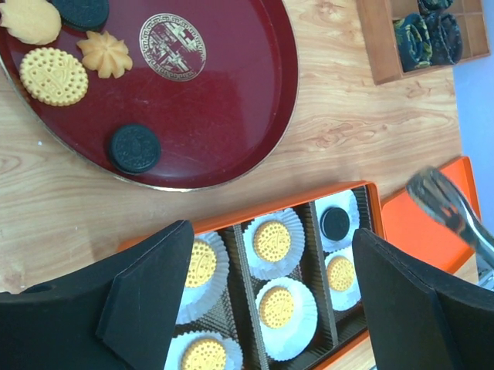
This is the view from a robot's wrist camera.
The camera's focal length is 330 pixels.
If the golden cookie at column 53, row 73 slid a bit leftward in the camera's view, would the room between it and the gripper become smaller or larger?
Larger
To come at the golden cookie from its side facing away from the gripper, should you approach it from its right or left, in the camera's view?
Left
